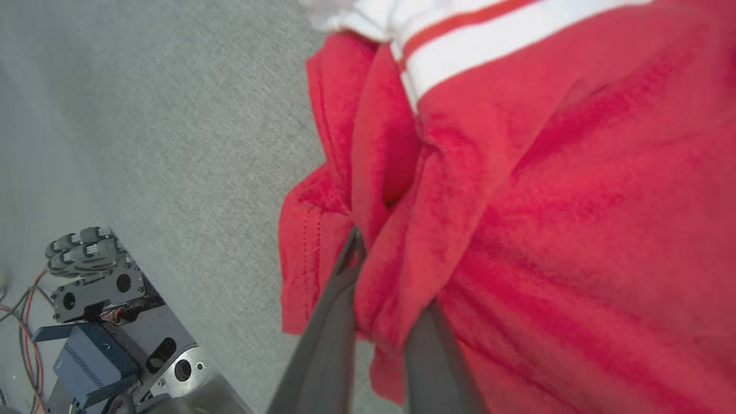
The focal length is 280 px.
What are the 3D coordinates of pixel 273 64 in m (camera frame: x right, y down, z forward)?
(-0.044, -0.067, 0.131)

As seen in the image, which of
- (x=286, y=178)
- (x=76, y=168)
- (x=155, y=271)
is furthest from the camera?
(x=76, y=168)

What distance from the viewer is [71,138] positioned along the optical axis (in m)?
0.179

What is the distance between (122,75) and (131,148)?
1.80 inches

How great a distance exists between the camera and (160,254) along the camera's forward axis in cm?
15.1

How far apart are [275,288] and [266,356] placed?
1.28 inches

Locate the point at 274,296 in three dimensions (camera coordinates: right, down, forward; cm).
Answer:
(-4.2, 4.1, 12.8)

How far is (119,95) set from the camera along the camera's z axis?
162 mm

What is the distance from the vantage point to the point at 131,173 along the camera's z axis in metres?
0.158

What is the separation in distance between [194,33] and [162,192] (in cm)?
8.7

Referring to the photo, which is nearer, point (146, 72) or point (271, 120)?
point (271, 120)

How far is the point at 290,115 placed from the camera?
0.420 feet

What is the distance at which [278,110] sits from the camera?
13.0cm

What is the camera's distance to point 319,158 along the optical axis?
123 millimetres

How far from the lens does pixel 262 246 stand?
130 mm

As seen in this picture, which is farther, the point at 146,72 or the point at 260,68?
the point at 146,72

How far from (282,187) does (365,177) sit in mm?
61

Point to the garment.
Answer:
(546, 200)
